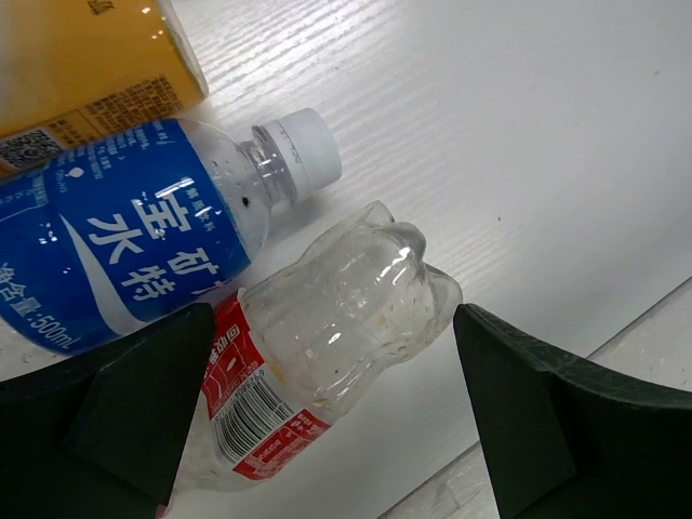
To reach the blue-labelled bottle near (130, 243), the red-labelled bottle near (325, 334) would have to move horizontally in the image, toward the left.
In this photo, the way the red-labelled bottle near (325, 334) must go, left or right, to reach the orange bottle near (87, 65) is left.
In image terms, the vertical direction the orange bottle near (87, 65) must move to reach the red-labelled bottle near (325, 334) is down.
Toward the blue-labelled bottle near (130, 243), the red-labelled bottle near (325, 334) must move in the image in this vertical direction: up.
